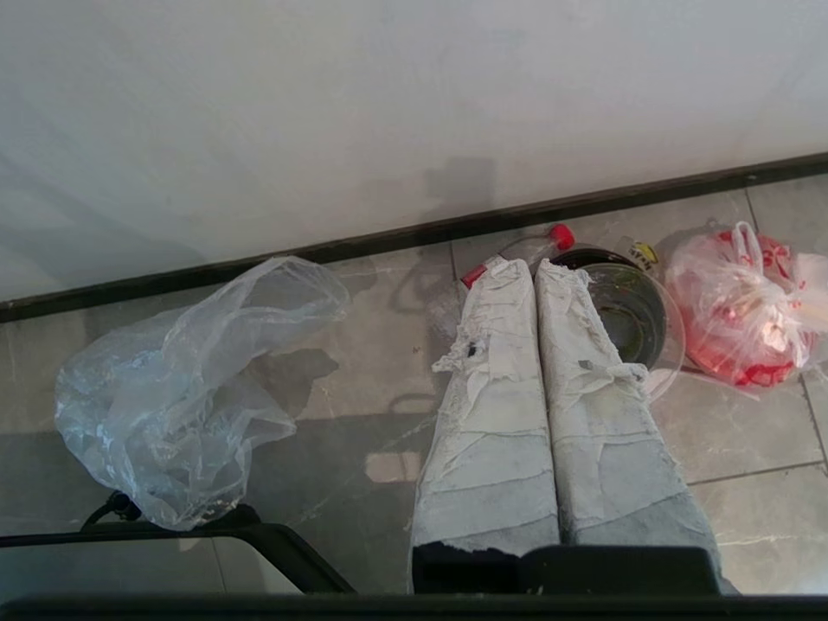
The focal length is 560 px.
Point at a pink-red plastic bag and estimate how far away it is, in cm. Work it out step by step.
Position in the image: (758, 315)
Edge pixels: (739, 221), (789, 378)
Size in pixels = √((789 − 739)² + (378 − 221)²) = 165 px
Physical size ≈ 18.8 cm
Depth = focal length × physical size ÷ size in pixels = 560 × 18.8 ÷ 165 = 63.8 cm
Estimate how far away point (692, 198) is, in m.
0.758
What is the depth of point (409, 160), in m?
0.575
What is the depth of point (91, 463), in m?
0.613
